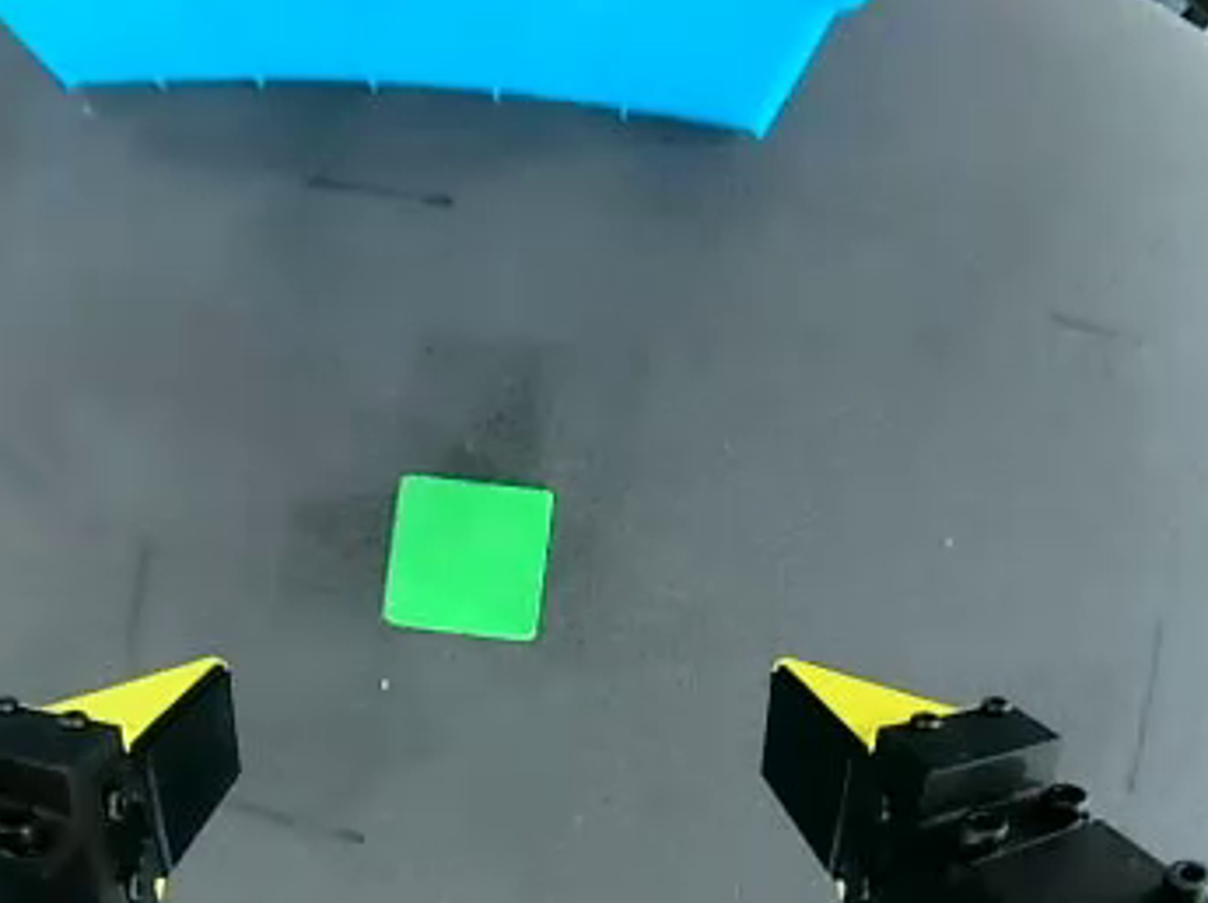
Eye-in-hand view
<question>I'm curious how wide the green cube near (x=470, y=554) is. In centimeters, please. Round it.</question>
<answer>3 centimeters</answer>
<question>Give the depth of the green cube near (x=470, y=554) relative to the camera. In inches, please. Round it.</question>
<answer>5 inches</answer>
